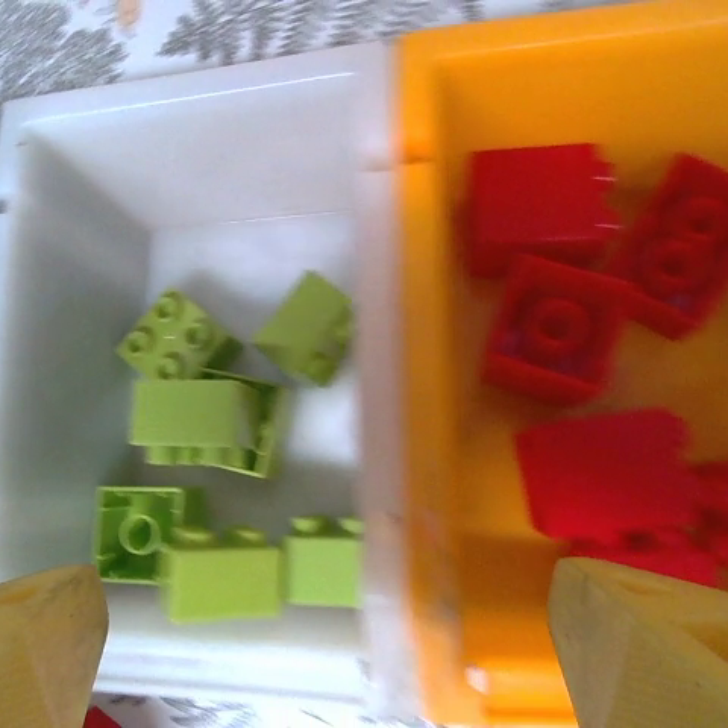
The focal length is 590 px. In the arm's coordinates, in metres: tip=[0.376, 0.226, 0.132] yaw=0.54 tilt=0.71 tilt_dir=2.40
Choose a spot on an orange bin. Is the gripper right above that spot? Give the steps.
Orange bin: pixel (680, 75)
Spot straight below the gripper: (368, 565)
Gap right in the image ≈ 0.083 m
Gap up in the image ≈ 0.117 m
Image right, in the arm's axes = (cos(yaw), sin(yaw)) = (cos(0.54), sin(0.54)) = (0.858, 0.514)
Image up, in the arm's axes = (-sin(yaw), cos(yaw)) = (-0.514, 0.858)
Move = gap right * image right + gap up * image up = 0.083 * (0.858, 0.514) + 0.117 * (-0.514, 0.858) = (0.011, 0.143) m
Target = tip + move = (0.376, 0.226) + (0.011, 0.143) = (0.387, 0.369) m
Distance to move = sqrt(0.011^2 + 0.143^2) = 0.143 m
Lined up (within 0.02 m)? 0.143 >= 0.02, so no
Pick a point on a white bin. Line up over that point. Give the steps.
White bin: pixel (59, 167)
Spot straight below the gripper: (368, 565)
Gap right in the image ≈ -0.098 m
Gap up in the image ≈ 0.121 m
Image right, in the arm's axes = (cos(yaw), sin(yaw)) = (cos(0.54), sin(0.54)) = (0.858, 0.514)
Image up, in the arm's axes = (-sin(yaw), cos(yaw)) = (-0.514, 0.858)
Move = gap right * image right + gap up * image up = -0.098 * (0.858, 0.514) + 0.121 * (-0.514, 0.858) = (-0.146, 0.053) m
Target = tip + move = (0.376, 0.226) + (-0.146, 0.053) = (0.230, 0.279) m
Distance to move = sqrt((-0.146)^2 + 0.053^2) = 0.155 m
Lined up to begin with (within 0.02 m)? 0.155 >= 0.02, so no
